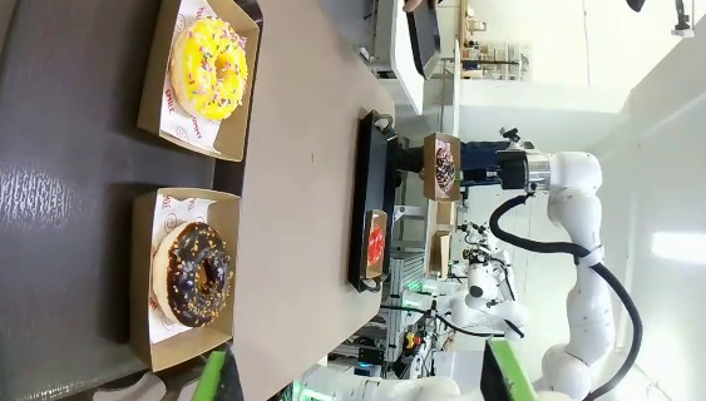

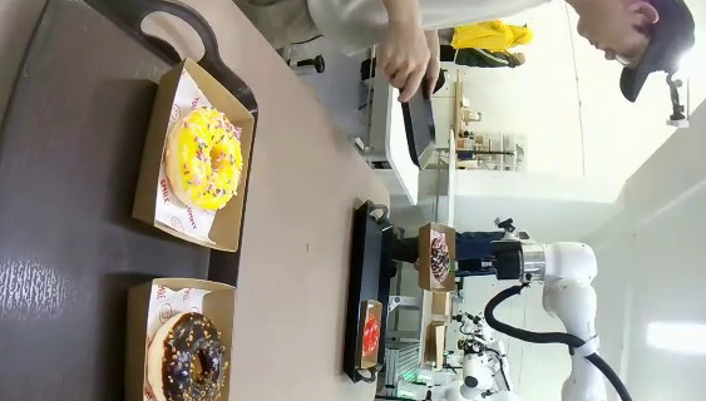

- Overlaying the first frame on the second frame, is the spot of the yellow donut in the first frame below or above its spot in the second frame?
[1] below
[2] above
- 2
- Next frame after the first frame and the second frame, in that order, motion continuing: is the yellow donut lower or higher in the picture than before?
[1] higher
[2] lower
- 2
